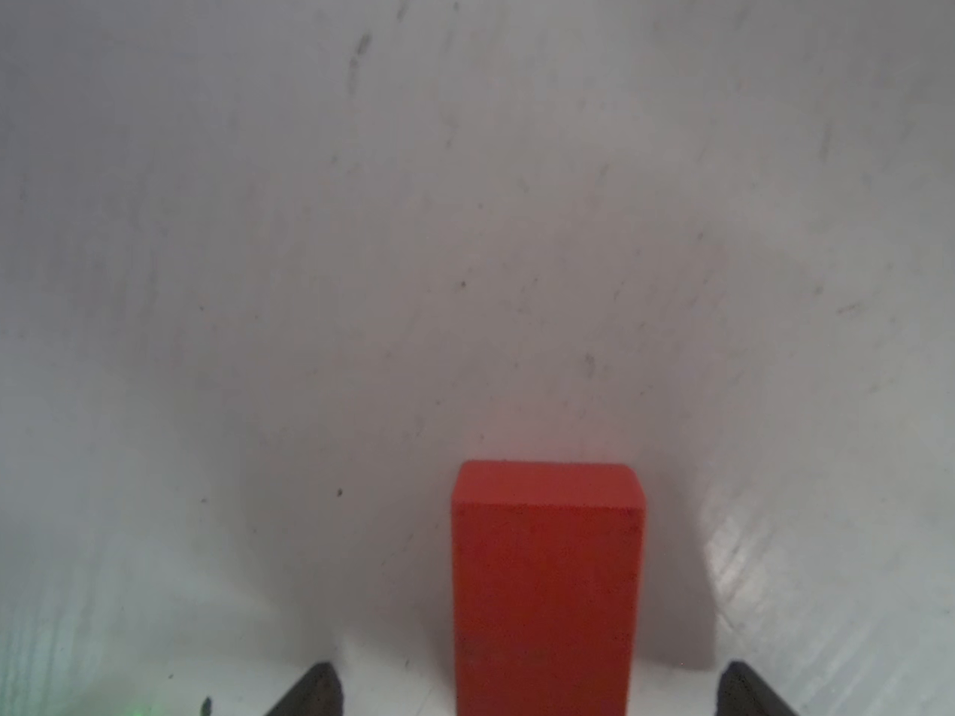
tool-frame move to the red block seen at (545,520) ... right 0.006 m, then up 0.040 m, then back 0.006 m
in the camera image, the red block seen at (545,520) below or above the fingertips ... above
